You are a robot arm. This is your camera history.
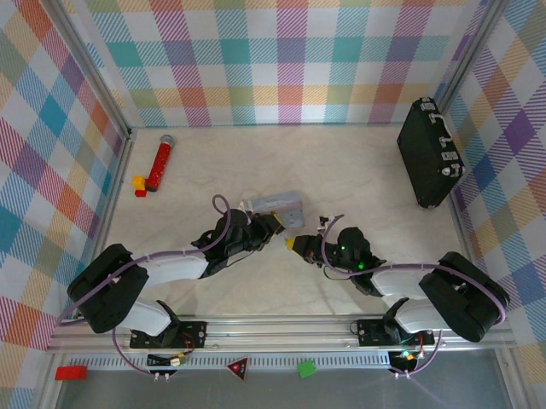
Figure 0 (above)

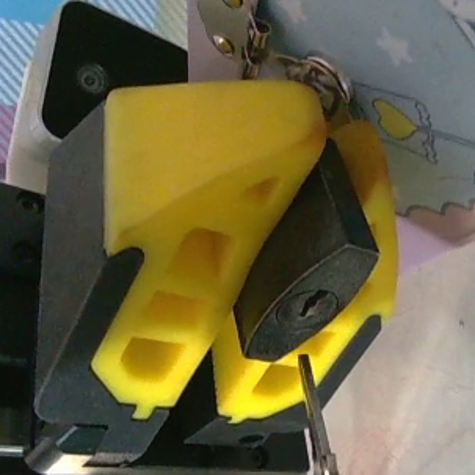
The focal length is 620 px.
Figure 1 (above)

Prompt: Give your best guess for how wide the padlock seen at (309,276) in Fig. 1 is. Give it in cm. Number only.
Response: 1.8

